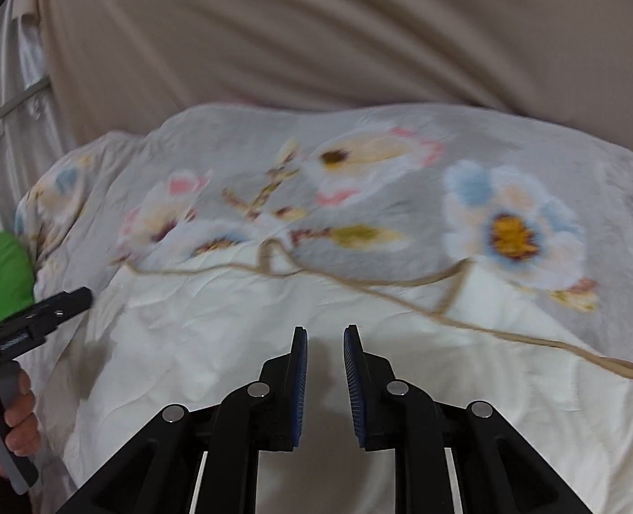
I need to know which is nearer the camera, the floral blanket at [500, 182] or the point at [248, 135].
The nearer to the camera, of the floral blanket at [500, 182] and the point at [248, 135], is the floral blanket at [500, 182].
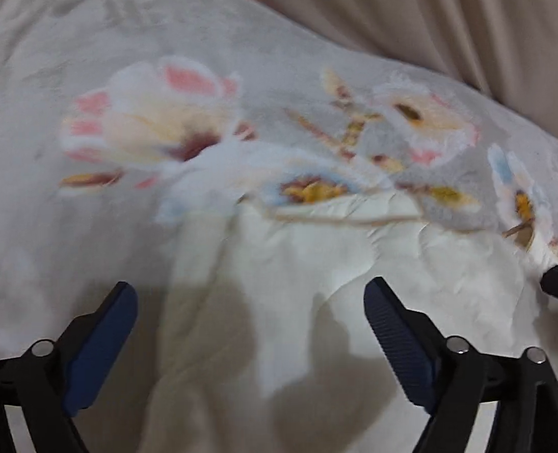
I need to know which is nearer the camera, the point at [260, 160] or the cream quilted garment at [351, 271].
The nearer to the camera, of the point at [260, 160] and the cream quilted garment at [351, 271], is the cream quilted garment at [351, 271].
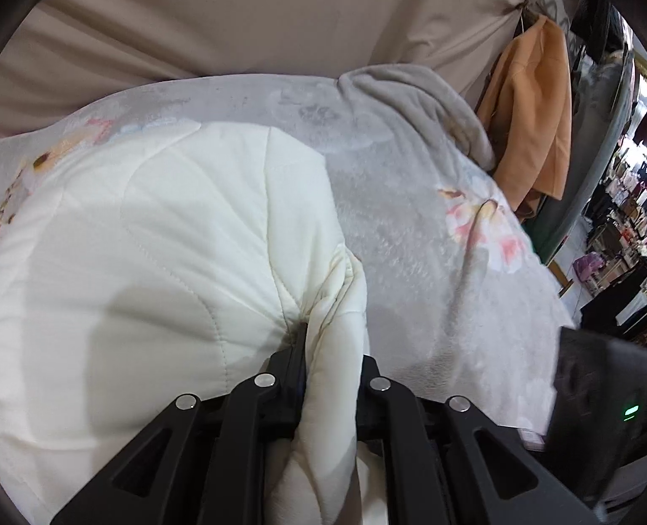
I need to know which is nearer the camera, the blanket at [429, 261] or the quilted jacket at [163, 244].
The nearer to the camera, of the blanket at [429, 261] and the quilted jacket at [163, 244], is the quilted jacket.
